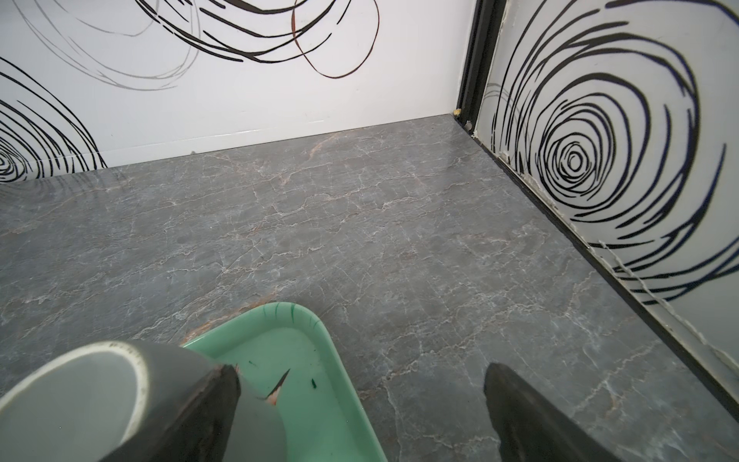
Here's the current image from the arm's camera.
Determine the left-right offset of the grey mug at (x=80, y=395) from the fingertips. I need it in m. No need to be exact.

left 0.09 m

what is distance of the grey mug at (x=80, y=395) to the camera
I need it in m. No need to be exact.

around 0.09 m

